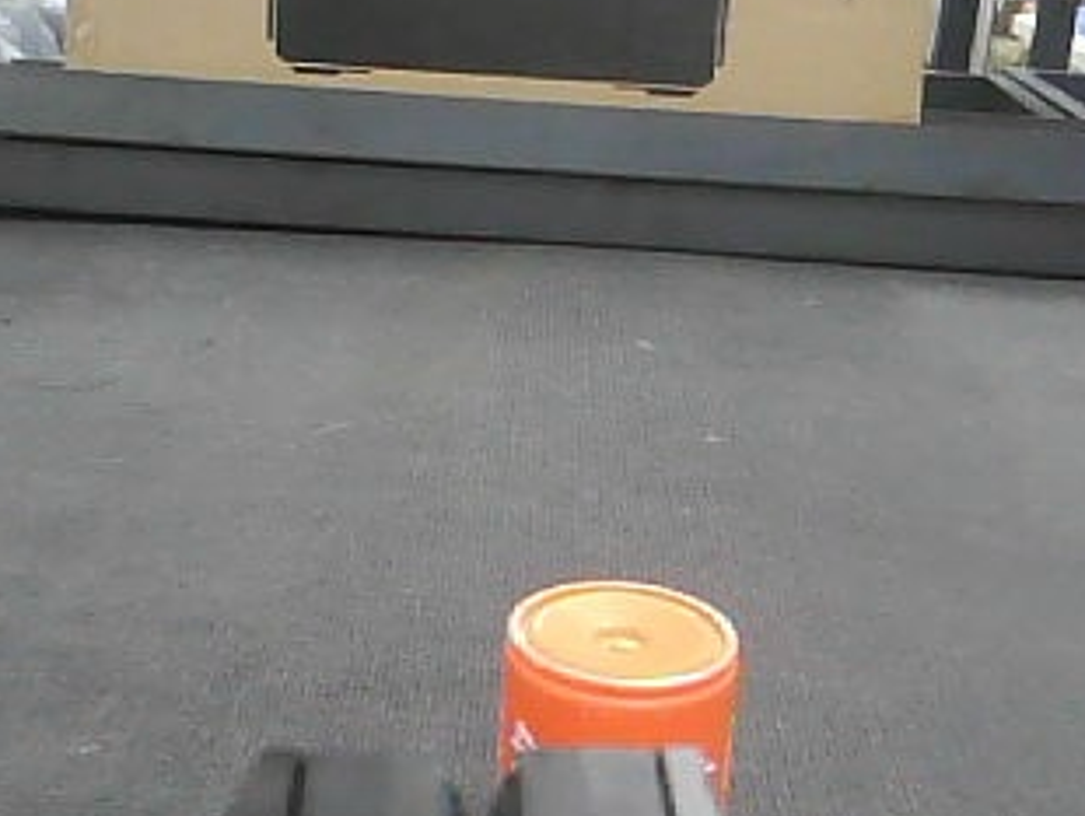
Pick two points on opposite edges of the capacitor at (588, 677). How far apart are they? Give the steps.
Physical span ~ 4.5 cm
Edge pixels: (504, 668), (737, 694)
Span in the image = sqrt((737 - 504)**2 + (694 - 668)**2) = 234 px
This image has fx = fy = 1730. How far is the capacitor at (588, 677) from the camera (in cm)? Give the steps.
Depth = focal length * physical span / span in the image = 1730 * 4.5 / 234 = 33.3 cm
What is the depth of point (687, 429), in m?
0.671
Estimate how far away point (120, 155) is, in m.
0.912
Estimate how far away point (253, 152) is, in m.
0.901
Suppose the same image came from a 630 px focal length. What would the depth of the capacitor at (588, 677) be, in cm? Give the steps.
Depth = focal length * physical span / span in the image = 630 * 4.5 / 234 = 12.1 cm
